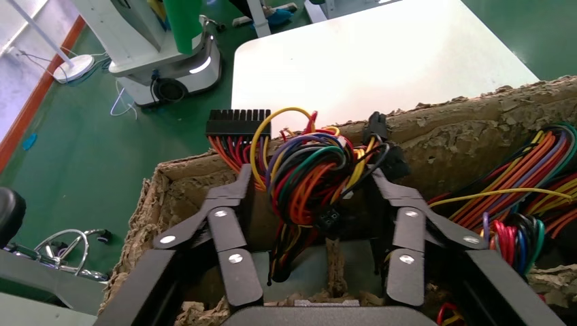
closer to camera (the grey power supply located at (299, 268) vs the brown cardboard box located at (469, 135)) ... The brown cardboard box.
